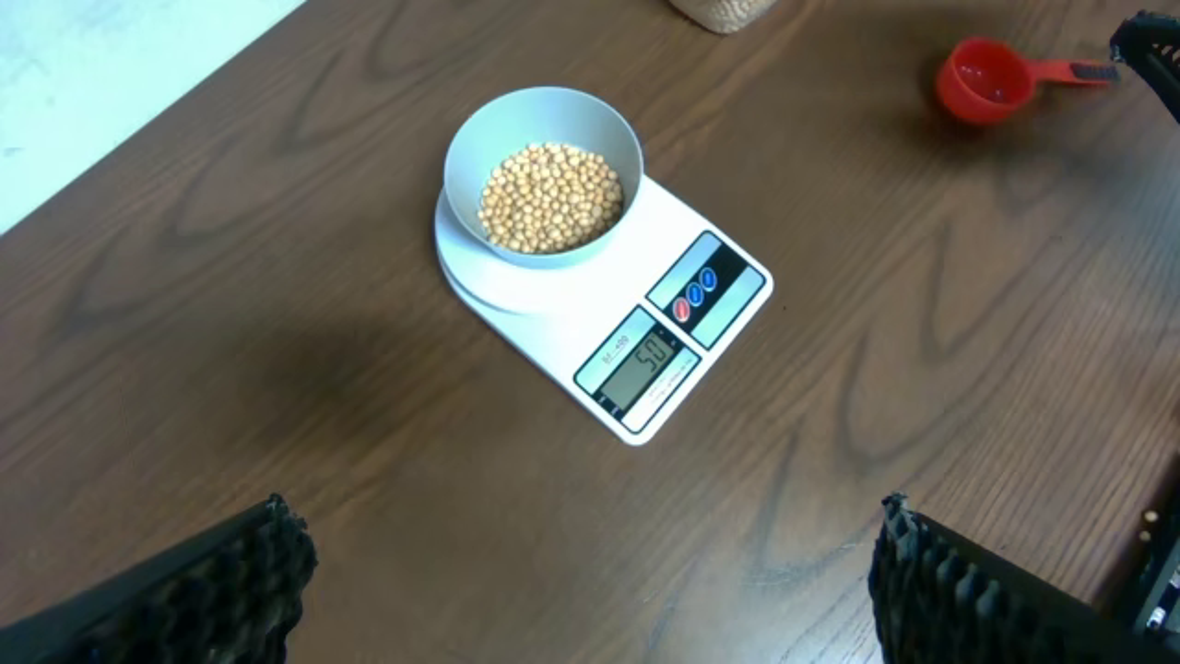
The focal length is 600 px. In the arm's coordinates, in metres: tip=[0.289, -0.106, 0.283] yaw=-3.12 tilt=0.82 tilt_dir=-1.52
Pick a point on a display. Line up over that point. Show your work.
Display: pixel (624, 386)
Spot straight below the gripper: (603, 556)
Error right in the picture ~ 0.013 m
Error up in the picture ~ 0.103 m
Picture right, in the arm's axes = (cos(yaw), sin(yaw)) = (cos(-3.12), sin(-3.12)) = (-1.000, -0.022)
Picture up, in the arm's axes = (-sin(yaw), cos(yaw)) = (0.022, -1.000)
Move = error right * picture right + error up * picture up = 0.013 * (-1.000, -0.022) + 0.103 * (0.022, -1.000) = (-0.011, -0.103) m
Goal = tip + move = (0.289, -0.106) + (-0.011, -0.103) = (0.278, -0.209) m
Length of the move = sqrt((-0.011)**2 + (-0.103)**2) = 0.104 m
Lined up already (within 0.02 m)? 0.104 >= 0.02, so no
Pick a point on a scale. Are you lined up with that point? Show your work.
Scale: pixel (624, 321)
Spot straight below the gripper: (603, 556)
Error right in the picture ~ 0.013 m
Error up in the picture ~ 0.146 m
Picture right, in the arm's axes = (cos(yaw), sin(yaw)) = (cos(-3.12), sin(-3.12)) = (-1.000, -0.022)
Picture up, in the arm's axes = (-sin(yaw), cos(yaw)) = (0.022, -1.000)
Move = error right * picture right + error up * picture up = 0.013 * (-1.000, -0.022) + 0.146 * (0.022, -1.000) = (-0.010, -0.146) m
Goal = tip + move = (0.289, -0.106) + (-0.010, -0.146) = (0.279, -0.252) m
Length of the move = sqrt((-0.010)**2 + (-0.146)**2) = 0.146 m
Lined up (within 0.02 m)? 0.146 >= 0.02, so no
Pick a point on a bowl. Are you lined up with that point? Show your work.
Bowl: pixel (539, 113)
Spot straight below the gripper: (603, 556)
Error right in the picture ~ -0.043 m
Error up in the picture ~ 0.273 m
Picture right, in the arm's axes = (cos(yaw), sin(yaw)) = (cos(-3.12), sin(-3.12)) = (-1.000, -0.022)
Picture up, in the arm's axes = (-sin(yaw), cos(yaw)) = (0.022, -1.000)
Move = error right * picture right + error up * picture up = -0.043 * (-1.000, -0.022) + 0.273 * (0.022, -1.000) = (0.049, -0.272) m
Goal = tip + move = (0.289, -0.106) + (0.049, -0.272) = (0.338, -0.378) m
Length of the move = sqrt(0.049**2 + (-0.272)**2) = 0.276 m
Lined up (within 0.02 m)? 0.276 >= 0.02, so no
